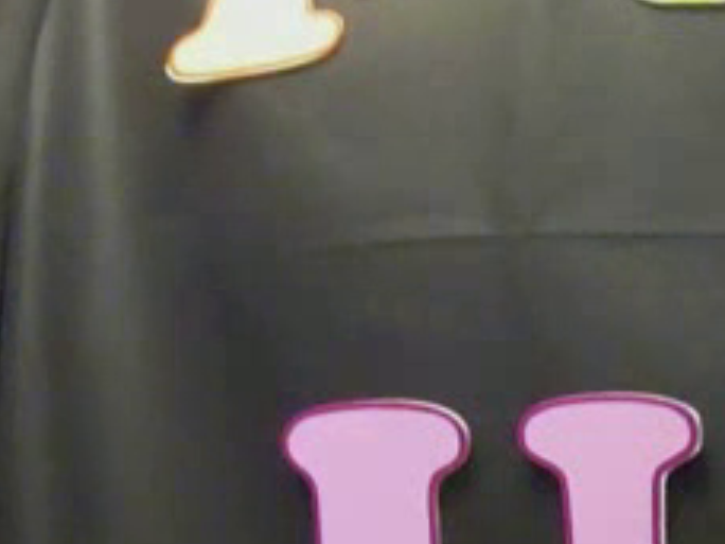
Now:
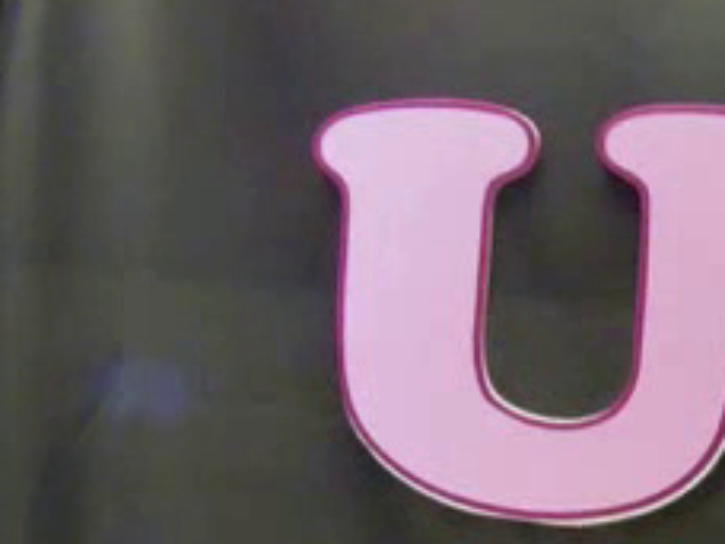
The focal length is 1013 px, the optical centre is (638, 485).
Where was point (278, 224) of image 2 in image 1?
[263, 503]
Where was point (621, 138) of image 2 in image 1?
[538, 429]
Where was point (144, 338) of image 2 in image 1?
out of view
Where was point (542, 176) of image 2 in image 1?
[475, 466]
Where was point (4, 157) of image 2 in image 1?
[22, 447]
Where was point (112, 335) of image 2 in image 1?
out of view
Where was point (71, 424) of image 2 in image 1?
out of view
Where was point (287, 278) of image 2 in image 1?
out of view
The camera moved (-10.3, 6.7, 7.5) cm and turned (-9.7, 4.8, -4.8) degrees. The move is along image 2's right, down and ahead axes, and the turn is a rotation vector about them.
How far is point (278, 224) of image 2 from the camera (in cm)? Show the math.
In image 1: (263, 503)
Lens distortion: too large to triangulate
Estimated depth ≈ 59.7 cm
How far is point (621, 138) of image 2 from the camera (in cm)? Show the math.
In image 1: (538, 429)
Lens distortion: too large to triangulate
Estimated depth ≈ 56.9 cm
